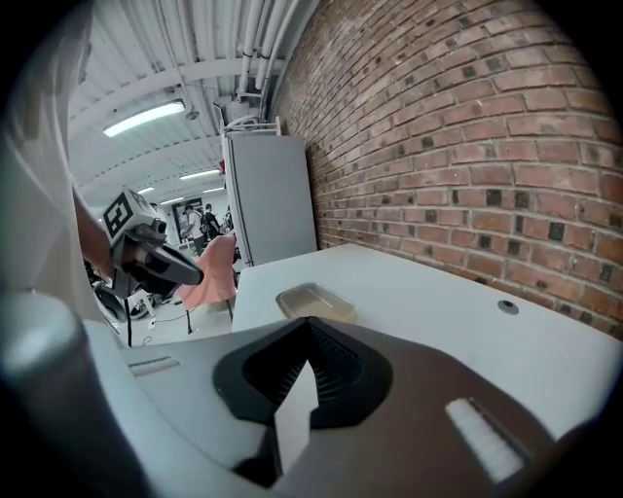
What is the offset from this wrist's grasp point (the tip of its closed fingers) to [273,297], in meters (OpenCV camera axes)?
(-0.107, 0.096, 0.309)

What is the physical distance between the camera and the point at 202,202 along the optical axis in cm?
372.2

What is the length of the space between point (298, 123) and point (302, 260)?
3.937ft

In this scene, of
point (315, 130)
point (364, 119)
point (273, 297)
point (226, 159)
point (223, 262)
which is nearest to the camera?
point (273, 297)

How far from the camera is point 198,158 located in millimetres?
2913

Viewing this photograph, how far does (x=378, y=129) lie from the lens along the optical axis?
18.44 inches

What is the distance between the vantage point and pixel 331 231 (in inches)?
39.68

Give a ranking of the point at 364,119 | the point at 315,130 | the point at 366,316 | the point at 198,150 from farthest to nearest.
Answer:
the point at 198,150 > the point at 315,130 > the point at 364,119 > the point at 366,316

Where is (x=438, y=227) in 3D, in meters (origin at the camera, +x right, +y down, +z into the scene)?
(0.398, -0.061, 0.378)

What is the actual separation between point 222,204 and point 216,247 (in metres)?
3.695

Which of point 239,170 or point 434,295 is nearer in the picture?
point 434,295

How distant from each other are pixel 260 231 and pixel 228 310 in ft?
3.818

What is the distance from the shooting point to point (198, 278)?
0.625 ft

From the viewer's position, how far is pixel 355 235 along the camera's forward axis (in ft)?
2.543

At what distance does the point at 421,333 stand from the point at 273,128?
1895 mm

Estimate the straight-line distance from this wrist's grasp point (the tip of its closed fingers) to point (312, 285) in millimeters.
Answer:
255

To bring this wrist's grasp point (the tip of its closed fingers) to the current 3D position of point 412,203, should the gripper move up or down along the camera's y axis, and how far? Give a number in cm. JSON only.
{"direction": "up", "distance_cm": 20.3}

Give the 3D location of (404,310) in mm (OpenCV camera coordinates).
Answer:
(201, 139, 274)

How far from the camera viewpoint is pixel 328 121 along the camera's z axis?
718mm

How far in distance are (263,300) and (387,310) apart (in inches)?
13.01

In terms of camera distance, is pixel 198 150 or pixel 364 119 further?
pixel 198 150

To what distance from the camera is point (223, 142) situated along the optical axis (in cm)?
71.9

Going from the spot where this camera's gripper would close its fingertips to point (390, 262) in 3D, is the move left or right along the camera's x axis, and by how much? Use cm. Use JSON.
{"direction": "right", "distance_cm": 30.4}

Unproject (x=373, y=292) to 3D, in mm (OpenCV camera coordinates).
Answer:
(162, 121, 363)

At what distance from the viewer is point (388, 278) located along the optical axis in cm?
41.1

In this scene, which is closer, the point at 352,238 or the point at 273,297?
the point at 273,297

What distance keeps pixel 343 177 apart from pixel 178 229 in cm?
511.5
